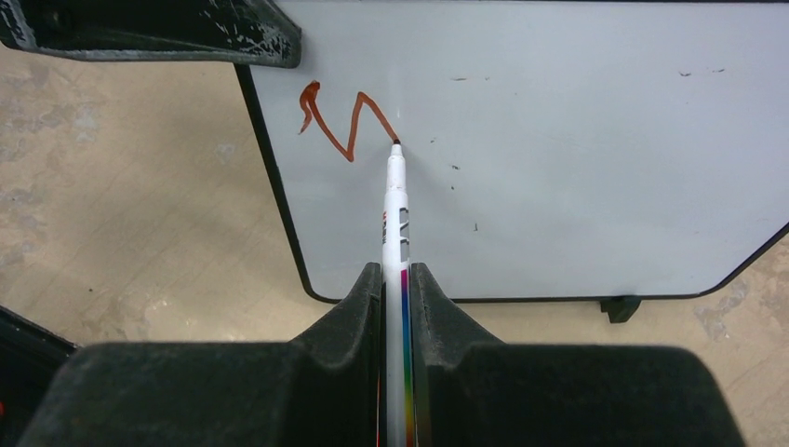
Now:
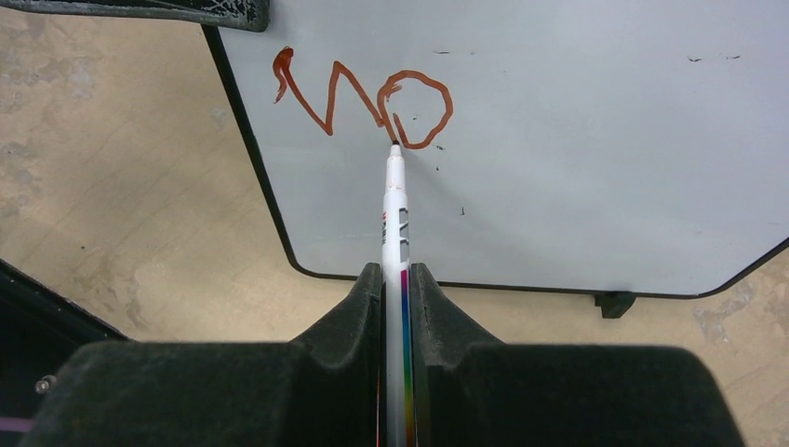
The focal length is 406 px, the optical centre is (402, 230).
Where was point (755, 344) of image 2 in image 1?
[755, 337]
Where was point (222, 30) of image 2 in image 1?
[255, 68]
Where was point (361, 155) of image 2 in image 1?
[380, 178]
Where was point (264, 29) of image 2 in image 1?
[296, 65]
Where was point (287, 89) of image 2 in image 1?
[312, 120]
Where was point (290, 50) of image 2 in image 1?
[317, 84]
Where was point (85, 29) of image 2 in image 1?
[89, 75]
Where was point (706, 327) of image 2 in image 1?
[708, 325]
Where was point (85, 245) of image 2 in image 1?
[92, 287]
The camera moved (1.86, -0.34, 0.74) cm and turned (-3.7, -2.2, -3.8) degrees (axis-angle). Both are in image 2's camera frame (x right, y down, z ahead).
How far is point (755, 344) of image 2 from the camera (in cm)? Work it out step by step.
Same point in image 1: (755, 337)
Lens distortion: small
With the camera's turn undone = (755, 337) rotated by (3.7, 2.2, 3.8) degrees = (770, 337)
Parallax in x = 770 - 755 = 15 px
Pixels from centre = 770 - 402 = 368 px
Depth = (focal length * move right - pixels from centre * move ahead) / parallax = (406 * 1.86 - 368 * 0.74) / 15 = (755.16 - 272.32) / 15 = 482.84 / 15 = 32.2 cm
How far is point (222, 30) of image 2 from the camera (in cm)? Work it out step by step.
Same point in image 1: (255, 68)
Lens distortion: small
With the camera's turn undone = (255, 68) rotated by (3.7, 2.2, 3.8) degrees = (280, 30)
Parallax in x = 280 - 222 = 58 px
Pixels from centre = 280 - 402 = -122 px
Depth = (focal length * move right - pixels from centre * move ahead) / parallax = (406 * 1.86 - (-122) * 0.74) / 58 = (755.16 - (-90.28)) / 58 = 845.44 / 58 = 14.6 cm
